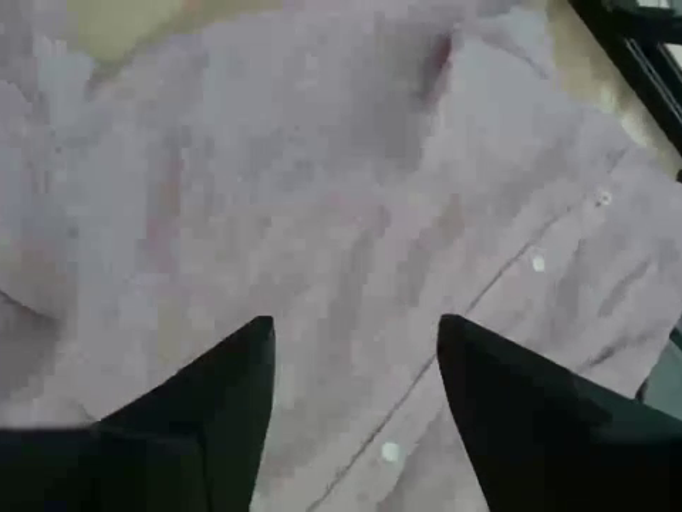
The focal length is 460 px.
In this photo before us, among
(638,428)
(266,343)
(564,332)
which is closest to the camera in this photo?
(638,428)

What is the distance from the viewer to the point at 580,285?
444 mm

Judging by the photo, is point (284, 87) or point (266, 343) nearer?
point (266, 343)

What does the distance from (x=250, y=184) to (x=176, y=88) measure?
0.071 metres

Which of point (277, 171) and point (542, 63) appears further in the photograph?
point (542, 63)

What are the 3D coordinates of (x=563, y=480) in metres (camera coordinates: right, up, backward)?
(0.030, -0.031, -0.064)

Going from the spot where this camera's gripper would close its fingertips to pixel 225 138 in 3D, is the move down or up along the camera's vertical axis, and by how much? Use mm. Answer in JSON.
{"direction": "up", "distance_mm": 93}

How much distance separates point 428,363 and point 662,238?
31.6 cm

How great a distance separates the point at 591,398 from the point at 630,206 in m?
0.502

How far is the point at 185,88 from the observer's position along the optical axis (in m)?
0.274

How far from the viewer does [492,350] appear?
0.086m

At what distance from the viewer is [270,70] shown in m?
0.301

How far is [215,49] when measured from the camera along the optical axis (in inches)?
11.23

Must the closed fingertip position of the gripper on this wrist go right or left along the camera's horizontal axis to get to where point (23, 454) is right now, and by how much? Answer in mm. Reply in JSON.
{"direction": "left", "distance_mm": 29}

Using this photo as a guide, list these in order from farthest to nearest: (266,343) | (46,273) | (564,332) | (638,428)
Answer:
(564,332), (46,273), (266,343), (638,428)

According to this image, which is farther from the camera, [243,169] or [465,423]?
[243,169]

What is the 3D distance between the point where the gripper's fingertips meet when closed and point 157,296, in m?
0.183

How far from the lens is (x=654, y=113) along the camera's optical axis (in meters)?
0.587

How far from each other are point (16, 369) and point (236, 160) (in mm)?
165

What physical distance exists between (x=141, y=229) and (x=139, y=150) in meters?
0.046

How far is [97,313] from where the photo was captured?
0.785 ft

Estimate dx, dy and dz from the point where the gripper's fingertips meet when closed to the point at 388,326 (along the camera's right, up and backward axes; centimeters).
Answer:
(2.9, -3.1, -22.6)

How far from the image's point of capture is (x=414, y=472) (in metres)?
0.333

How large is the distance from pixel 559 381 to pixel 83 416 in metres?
0.238

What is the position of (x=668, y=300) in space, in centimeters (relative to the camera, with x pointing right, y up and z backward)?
(33.3, -4.6, -48.0)

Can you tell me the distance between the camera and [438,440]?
1.141 ft

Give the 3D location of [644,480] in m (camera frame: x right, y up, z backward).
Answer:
(0.033, -0.024, -0.050)
